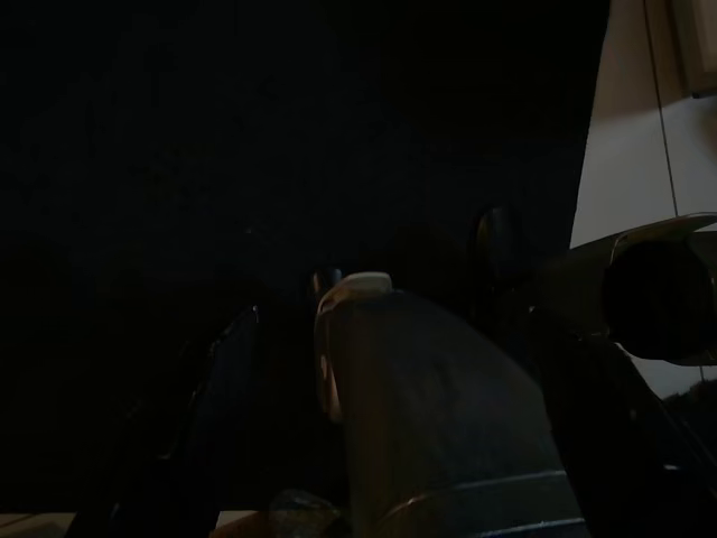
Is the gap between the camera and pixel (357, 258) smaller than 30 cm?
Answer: Nope.
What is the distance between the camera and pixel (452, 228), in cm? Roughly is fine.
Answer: About 61 cm.
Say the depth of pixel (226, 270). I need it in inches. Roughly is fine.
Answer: About 22 in.
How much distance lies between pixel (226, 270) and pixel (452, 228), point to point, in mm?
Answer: About 300 mm.
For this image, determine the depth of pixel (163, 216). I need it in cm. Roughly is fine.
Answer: About 54 cm.
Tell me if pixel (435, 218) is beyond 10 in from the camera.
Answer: Yep.
